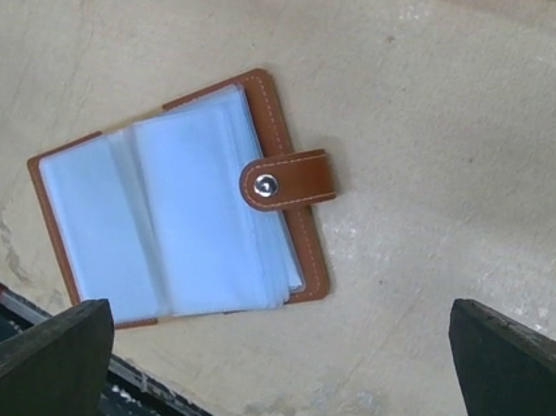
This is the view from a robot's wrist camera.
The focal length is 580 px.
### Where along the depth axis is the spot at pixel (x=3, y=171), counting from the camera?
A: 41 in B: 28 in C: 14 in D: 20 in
C

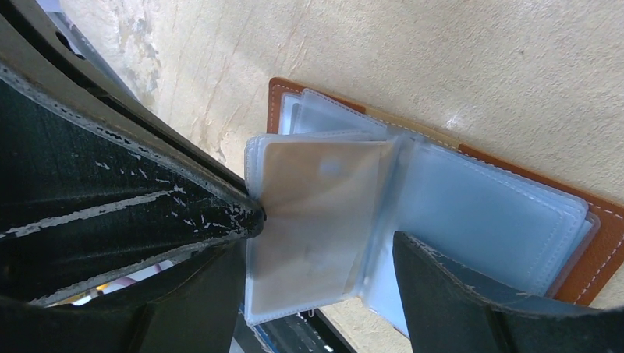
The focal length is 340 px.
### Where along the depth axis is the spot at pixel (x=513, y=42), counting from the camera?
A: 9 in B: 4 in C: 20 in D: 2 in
B

